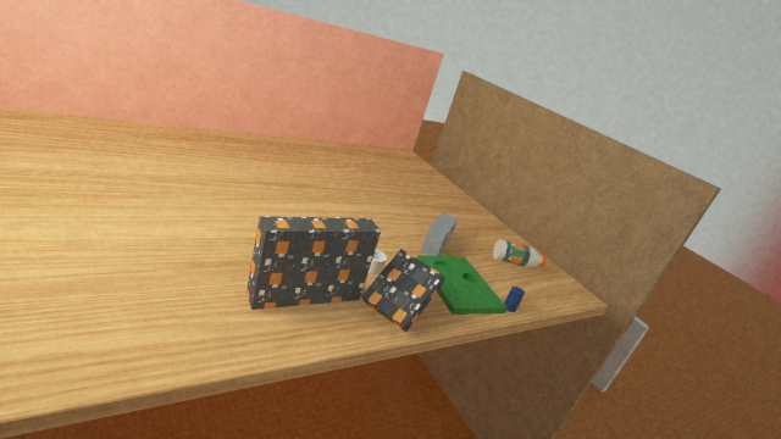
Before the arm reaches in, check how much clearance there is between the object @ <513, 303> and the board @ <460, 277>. 11 mm
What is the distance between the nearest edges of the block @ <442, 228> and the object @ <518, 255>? 124 mm
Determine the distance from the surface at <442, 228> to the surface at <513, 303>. 255 mm
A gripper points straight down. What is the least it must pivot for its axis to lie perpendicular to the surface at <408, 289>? 39°
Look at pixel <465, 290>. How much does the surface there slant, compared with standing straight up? 90°
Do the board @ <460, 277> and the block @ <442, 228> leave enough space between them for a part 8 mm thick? yes
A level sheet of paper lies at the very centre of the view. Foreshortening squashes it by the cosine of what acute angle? 65°
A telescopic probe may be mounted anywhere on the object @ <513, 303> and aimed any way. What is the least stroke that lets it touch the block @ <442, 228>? 201 mm
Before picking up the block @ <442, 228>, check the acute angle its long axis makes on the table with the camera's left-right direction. 67°
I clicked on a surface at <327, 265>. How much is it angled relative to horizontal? 90°
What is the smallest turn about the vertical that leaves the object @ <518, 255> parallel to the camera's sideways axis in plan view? 1°
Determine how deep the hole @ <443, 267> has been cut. 8 mm
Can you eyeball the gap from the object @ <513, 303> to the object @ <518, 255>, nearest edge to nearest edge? 185 mm
